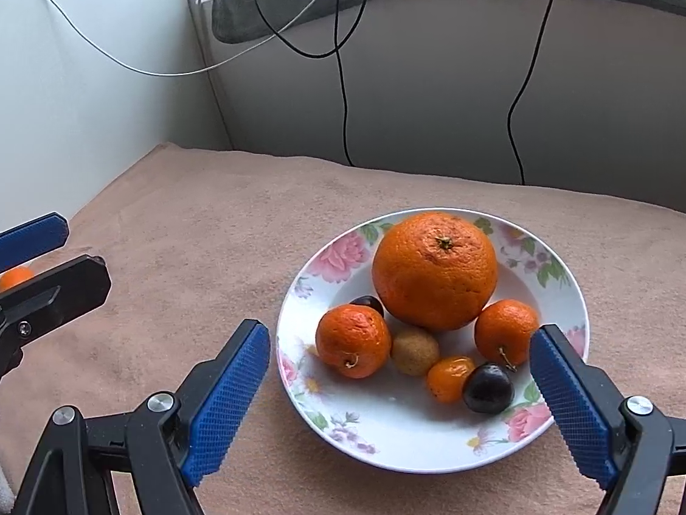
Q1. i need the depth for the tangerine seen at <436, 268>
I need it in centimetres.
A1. It's roughly 19.2 centimetres from the lens.

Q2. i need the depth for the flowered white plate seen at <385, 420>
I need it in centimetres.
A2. It's roughly 17.4 centimetres from the lens.

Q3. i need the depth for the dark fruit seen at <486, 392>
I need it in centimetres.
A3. It's roughly 16.2 centimetres from the lens.

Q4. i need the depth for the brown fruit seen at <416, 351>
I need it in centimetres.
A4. It's roughly 18.9 centimetres from the lens.

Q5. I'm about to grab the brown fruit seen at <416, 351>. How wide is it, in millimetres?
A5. Looks like 26 millimetres.

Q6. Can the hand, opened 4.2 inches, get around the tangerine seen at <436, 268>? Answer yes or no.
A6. Yes

